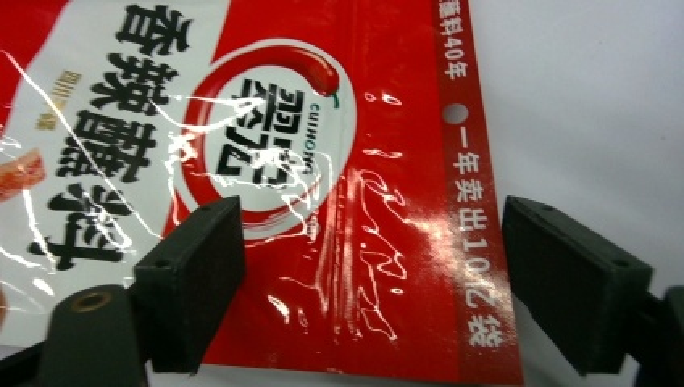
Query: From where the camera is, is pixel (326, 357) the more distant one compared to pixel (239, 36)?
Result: nope
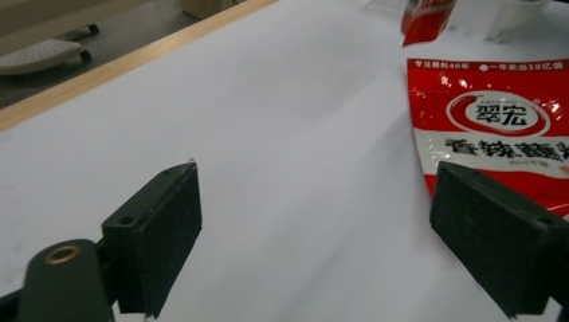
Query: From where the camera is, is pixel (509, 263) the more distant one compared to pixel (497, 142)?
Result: nope
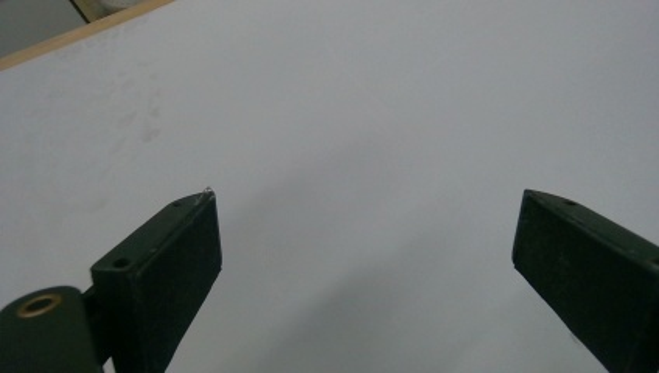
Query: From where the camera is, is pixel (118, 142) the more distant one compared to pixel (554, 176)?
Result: yep
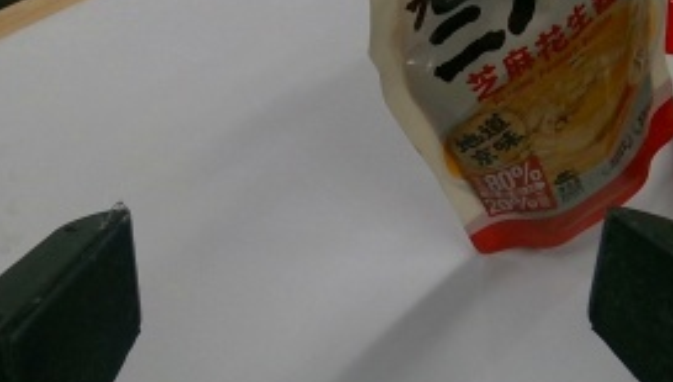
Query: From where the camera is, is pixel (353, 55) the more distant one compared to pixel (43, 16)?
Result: nope
